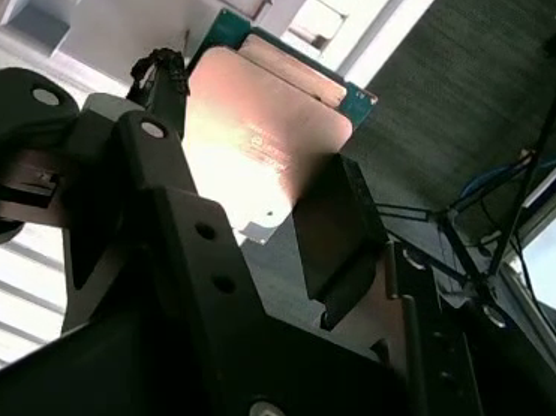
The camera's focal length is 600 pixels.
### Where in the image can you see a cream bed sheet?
no cream bed sheet in this image

### how far away is the cpu at 263,135 from the camera in this shot
(in m)
roughly 0.151m

### checking depth order, the surface at 273,75 or the surface at 468,32 nearer the camera?
the surface at 273,75

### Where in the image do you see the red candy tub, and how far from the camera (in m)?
no red candy tub visible

